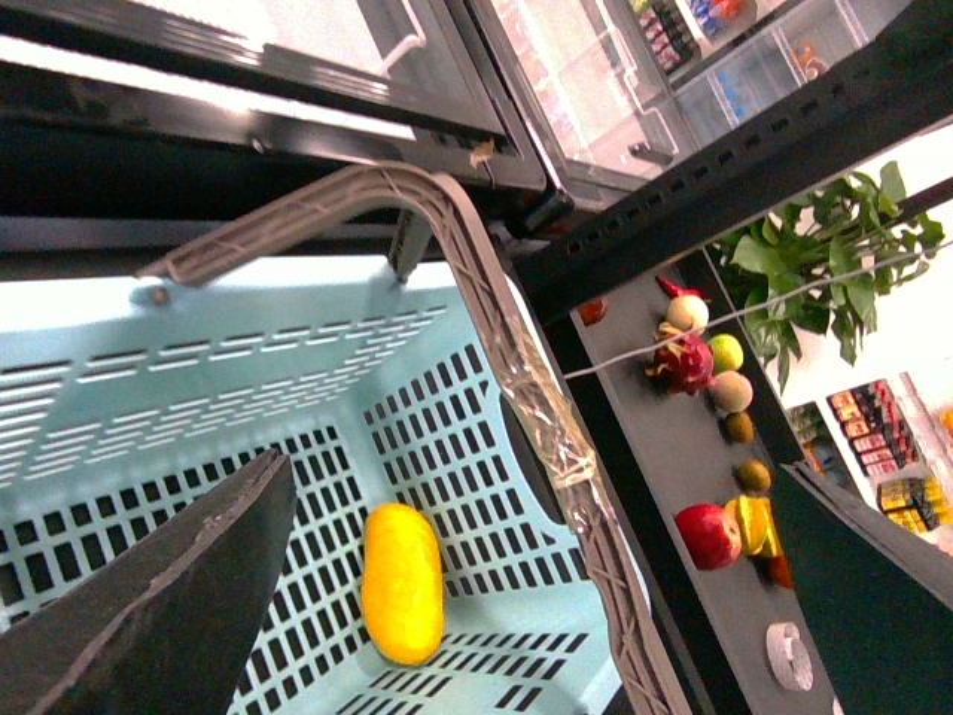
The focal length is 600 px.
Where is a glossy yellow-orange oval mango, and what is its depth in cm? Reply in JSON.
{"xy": [402, 592], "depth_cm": 43.0}
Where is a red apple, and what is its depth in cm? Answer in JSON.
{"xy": [709, 529], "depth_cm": 85.0}
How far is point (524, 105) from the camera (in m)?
0.69
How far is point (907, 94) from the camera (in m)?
0.47
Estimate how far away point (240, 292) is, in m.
0.26
